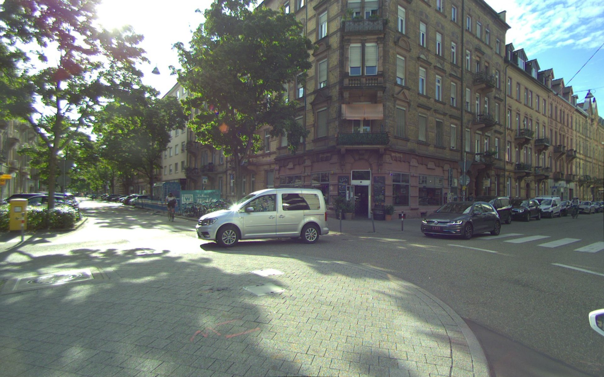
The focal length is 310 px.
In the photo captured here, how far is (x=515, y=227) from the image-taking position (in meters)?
16.2

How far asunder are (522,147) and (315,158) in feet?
96.6

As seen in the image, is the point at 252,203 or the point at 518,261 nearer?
the point at 518,261

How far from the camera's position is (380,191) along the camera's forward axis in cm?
1956

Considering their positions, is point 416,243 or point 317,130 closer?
point 416,243

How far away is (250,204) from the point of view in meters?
9.66

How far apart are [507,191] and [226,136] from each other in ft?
101

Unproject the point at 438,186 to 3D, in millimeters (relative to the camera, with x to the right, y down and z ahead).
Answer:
(10814, -301, 24961)

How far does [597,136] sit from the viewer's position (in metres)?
63.2

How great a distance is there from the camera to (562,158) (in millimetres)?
46761

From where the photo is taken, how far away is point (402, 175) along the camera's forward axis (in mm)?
22056

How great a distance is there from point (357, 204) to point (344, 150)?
518cm

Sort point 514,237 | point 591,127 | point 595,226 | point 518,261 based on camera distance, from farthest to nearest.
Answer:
point 591,127 > point 595,226 > point 514,237 > point 518,261

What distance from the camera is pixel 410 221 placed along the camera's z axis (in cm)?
1777

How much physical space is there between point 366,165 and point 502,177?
20835mm

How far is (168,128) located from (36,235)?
38714 millimetres

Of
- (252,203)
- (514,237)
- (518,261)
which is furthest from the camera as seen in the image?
(514,237)

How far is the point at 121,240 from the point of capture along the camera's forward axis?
9943 mm

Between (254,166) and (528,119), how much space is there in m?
33.9

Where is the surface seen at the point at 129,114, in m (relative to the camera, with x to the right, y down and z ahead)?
(-8.84, -3.72, 15.63)

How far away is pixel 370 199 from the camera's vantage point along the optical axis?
2035cm

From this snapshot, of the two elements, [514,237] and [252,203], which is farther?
[514,237]

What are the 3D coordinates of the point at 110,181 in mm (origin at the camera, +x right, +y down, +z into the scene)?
(-49917, -2236, 79916)
